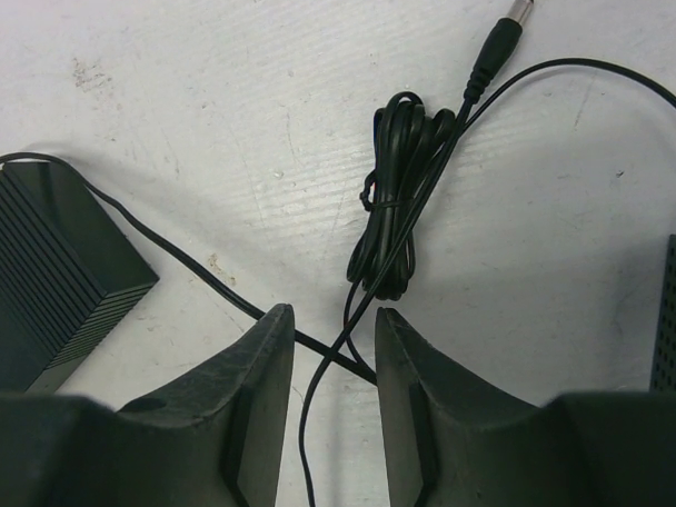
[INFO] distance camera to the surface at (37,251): 18 cm
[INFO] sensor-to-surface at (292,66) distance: 17 cm
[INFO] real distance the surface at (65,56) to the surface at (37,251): 8 cm
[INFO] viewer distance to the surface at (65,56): 20 cm
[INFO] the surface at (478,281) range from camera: 16 cm
